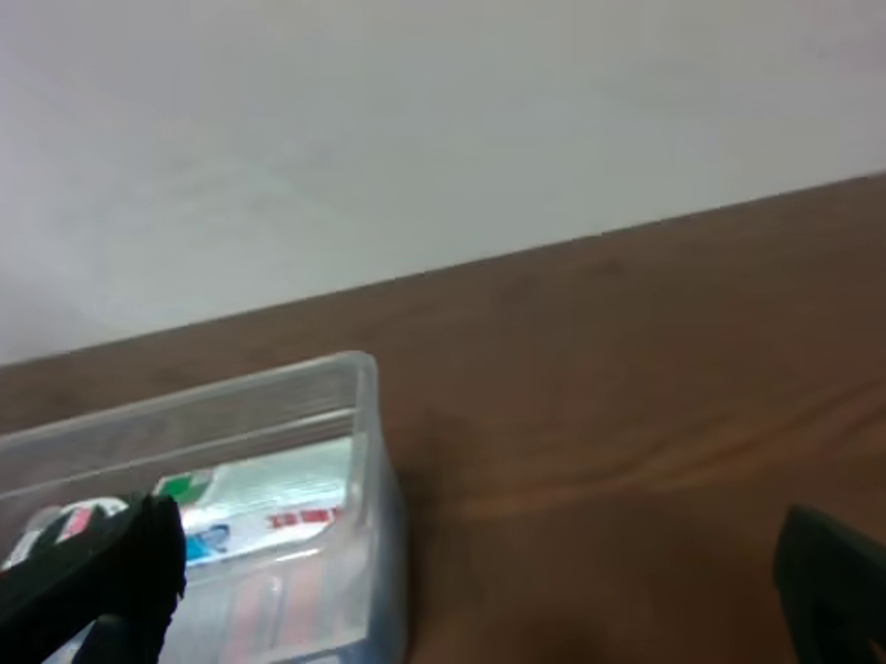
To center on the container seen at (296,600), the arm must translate left.
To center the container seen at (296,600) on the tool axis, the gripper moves 3.0in to the left and 5.2in down.
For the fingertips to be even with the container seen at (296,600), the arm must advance 4.1in.
